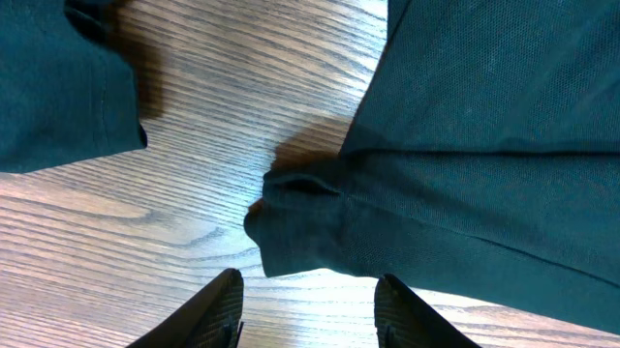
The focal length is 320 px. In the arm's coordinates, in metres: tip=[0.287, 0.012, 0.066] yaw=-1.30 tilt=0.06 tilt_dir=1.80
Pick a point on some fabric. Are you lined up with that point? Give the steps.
Fabric: pixel (461, 201)
Where the gripper would land: (317, 188)
Error right in the image ≈ 0.068 m
Error up in the image ≈ -0.004 m
Image right, in the arm's axes = (cos(yaw), sin(yaw)) = (cos(-1.30), sin(-1.30)) = (0.267, -0.964)
Image up, in the arm's axes = (-sin(yaw), cos(yaw)) = (0.964, 0.267)
Move = error right × image right + error up × image up = 0.068 × (0.267, -0.964) + (-0.004) × (0.964, 0.267) = (0.014, -0.067) m
Goal = tip + move = (0.287, 0.012) + (0.014, -0.067) = (0.301, -0.055) m
Length of the move = √(0.014² + (-0.067)²) = 0.068 m
Lined up (within 0.02 m)? 0.068 ≥ 0.02, so no
